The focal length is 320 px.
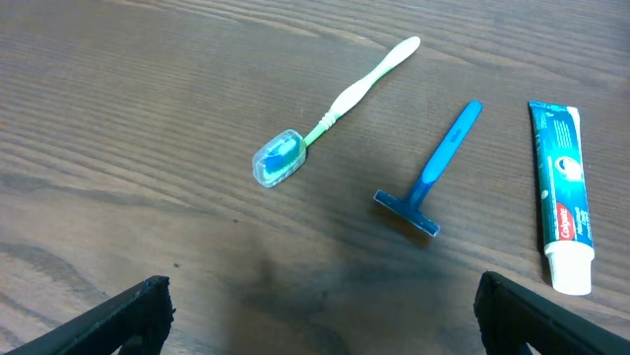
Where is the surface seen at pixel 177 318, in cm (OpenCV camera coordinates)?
(-7.5, 7.5, 17.0)

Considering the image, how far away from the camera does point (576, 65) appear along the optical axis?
10.51 inches

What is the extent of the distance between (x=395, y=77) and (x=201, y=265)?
20.0cm

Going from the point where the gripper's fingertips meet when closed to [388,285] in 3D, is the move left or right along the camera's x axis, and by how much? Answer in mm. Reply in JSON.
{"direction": "right", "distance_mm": 41}

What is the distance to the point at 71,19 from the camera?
0.294 metres

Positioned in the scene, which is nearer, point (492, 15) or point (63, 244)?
point (63, 244)

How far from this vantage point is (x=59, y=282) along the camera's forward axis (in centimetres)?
17.9

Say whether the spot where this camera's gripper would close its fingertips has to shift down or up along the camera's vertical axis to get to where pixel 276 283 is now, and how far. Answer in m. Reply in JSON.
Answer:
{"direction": "down", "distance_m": 0.025}

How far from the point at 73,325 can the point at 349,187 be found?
163 millimetres

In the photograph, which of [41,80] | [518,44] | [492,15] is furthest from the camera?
[492,15]

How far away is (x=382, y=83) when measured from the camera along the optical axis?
0.838 ft

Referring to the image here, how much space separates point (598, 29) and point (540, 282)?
0.260 metres

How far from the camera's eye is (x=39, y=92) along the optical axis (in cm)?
25.0

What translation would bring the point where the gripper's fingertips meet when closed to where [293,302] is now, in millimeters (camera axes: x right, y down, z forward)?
(-12, 34, 80)

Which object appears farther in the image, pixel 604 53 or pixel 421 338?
pixel 604 53

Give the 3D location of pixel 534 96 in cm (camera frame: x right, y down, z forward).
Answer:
(17.1, -6.5, 25.0)

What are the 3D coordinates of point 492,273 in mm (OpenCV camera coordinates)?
(50, 27, 90)

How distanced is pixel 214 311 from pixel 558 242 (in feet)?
0.629

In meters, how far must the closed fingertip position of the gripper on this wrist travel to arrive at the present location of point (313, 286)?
0.088

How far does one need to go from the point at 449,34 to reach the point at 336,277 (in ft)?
0.786

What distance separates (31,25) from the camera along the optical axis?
29.0cm

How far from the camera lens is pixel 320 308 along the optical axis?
0.173m

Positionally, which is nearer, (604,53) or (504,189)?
(504,189)

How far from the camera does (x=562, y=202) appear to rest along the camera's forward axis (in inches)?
7.25

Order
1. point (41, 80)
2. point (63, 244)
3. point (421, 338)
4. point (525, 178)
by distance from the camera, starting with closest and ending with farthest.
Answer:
point (421, 338) → point (63, 244) → point (525, 178) → point (41, 80)

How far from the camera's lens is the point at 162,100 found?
246mm

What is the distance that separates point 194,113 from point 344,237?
14.5 centimetres
